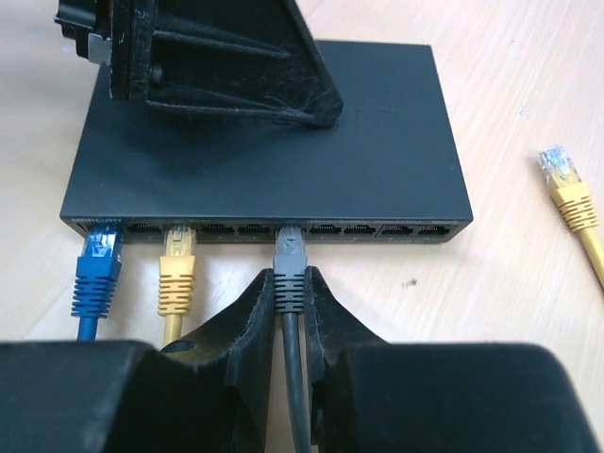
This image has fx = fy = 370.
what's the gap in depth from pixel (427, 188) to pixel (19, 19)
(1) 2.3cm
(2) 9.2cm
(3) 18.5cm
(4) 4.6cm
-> 4
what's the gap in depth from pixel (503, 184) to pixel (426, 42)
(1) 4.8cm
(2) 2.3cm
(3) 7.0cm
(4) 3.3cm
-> 4
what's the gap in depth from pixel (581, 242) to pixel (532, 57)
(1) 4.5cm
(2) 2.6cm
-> 1
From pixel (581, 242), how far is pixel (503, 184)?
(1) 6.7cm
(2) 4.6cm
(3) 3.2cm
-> 2
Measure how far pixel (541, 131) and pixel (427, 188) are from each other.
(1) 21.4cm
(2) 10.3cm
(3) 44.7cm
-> 2
